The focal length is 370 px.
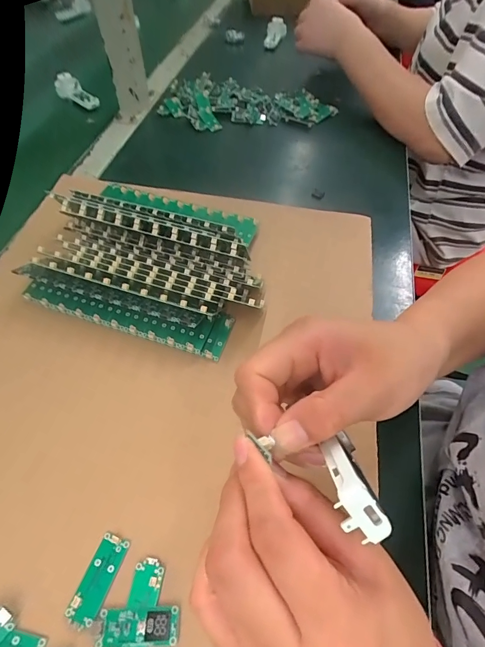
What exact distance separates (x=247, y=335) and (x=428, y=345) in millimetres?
179

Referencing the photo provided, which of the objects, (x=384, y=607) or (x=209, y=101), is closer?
(x=384, y=607)

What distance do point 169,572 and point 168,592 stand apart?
0.036 feet

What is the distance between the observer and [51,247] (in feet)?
1.150

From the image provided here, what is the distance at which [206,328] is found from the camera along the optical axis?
1.119 feet

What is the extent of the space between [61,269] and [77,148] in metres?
0.292

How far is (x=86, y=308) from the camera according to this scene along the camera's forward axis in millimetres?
350

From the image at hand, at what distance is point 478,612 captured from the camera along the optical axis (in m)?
0.205

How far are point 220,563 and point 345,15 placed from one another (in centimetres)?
72.5

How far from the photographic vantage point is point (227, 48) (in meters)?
0.765

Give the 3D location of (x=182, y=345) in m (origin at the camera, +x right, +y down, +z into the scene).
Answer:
(-0.054, 0.020, 0.329)

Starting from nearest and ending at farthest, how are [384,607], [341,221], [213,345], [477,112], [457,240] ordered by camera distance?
[384,607]
[213,345]
[341,221]
[477,112]
[457,240]

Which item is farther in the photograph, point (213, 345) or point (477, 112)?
point (477, 112)

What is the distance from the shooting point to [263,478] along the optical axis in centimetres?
14.5

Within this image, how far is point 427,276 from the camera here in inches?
32.73

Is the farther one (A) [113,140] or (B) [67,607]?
(A) [113,140]

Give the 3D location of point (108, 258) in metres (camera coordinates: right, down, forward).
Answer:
(-0.126, -0.060, 0.343)

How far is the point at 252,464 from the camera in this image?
0.150 m

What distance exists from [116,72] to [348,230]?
417mm

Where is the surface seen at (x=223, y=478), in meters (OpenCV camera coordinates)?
(-0.015, 0.121, 0.287)

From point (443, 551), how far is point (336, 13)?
71.3cm

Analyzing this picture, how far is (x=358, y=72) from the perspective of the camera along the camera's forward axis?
64.0cm

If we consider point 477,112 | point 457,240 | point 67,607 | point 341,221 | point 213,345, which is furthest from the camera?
point 457,240
